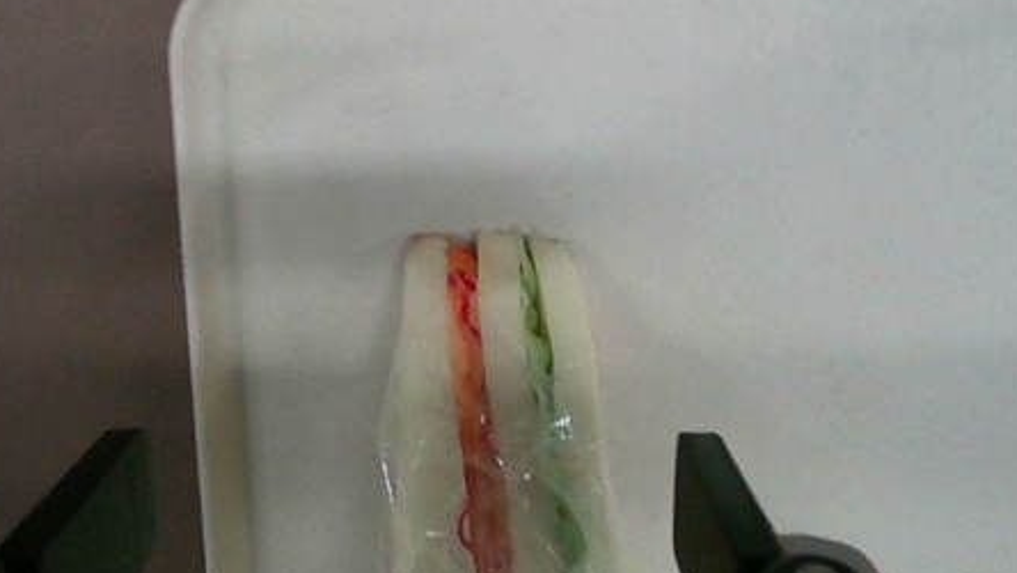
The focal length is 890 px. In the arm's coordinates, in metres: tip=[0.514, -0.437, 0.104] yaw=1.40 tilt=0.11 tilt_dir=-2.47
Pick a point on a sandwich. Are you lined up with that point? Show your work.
Sandwich: at (493, 480)
Where the gripper would land: (457, 341)
Gap right in the picture ≈ 0.010 m
Gap up in the picture ≈ -0.029 m
Picture right, in the arm's axes = (cos(yaw), sin(yaw)) = (cos(1.40), sin(1.40)) = (0.170, 0.985)
Picture up, in the arm's axes = (-sin(yaw), cos(yaw)) = (-0.985, 0.170)
Move = gap right · picture right + gap up · picture up = 0.010 · (0.170, 0.985) + (-0.029) · (-0.985, 0.170) = (0.030, 0.005) m
New position = tip + move = (0.514, -0.437) + (0.030, 0.005) = (0.544, -0.432) m
Length of the move = √(0.030² + 0.005²) = 0.030 m
Lined up (within 0.02 m)? 0.030 ≥ 0.02, so no
